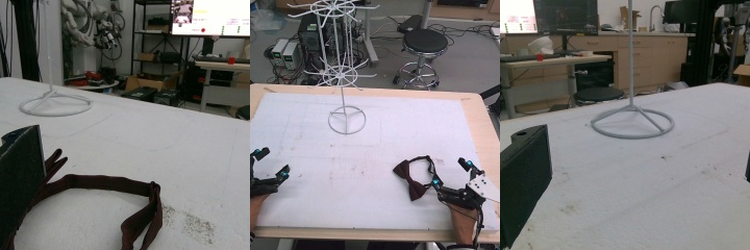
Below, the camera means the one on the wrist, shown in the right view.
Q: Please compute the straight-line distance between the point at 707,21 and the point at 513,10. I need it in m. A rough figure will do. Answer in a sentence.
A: The vector from the point at 707,21 to the point at 513,10 has a length of 1.3 m.
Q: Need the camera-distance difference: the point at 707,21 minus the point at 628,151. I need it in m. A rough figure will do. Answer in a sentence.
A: From the camera, the point at 707,21 is more distant than the point at 628,151 by 1.1 m.
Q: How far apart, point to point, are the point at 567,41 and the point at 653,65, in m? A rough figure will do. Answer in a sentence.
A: A straight line from the point at 567,41 to the point at 653,65 would be 1.6 m long.
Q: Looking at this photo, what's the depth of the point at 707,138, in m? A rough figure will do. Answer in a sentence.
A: The camera is separated from the point at 707,138 by 0.3 m.
